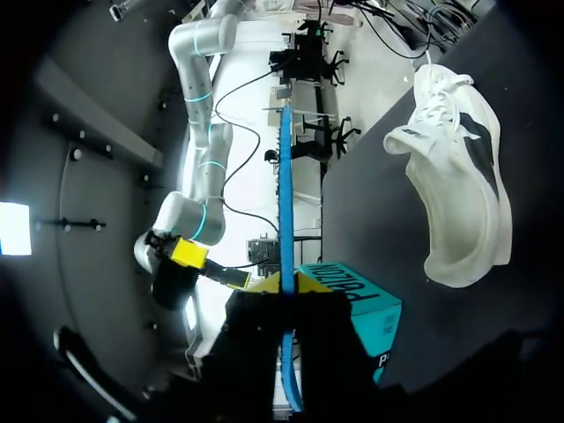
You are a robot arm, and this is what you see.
How far back from the lens is the spot at (155, 149)?
Estimated at 252 centimeters.
How far would I have to move to get from the spot at (344, 223) to the spot at (319, 91) in a straight line?
Around 375 centimeters.
Please tell me the depth of the spot at (374, 188) as seen from the camera.
That's 43 centimeters.
Can you see whether the spot at (344, 223) or the spot at (250, 198) is farther from the camera?
The spot at (250, 198).
Estimate the camera's range to the spot at (319, 91).
Estimated at 335 centimeters.
camera to the spot at (340, 90) distance pls
Around 240 centimeters.
Camera-to-spot at (230, 60) range?
That's 322 centimeters.
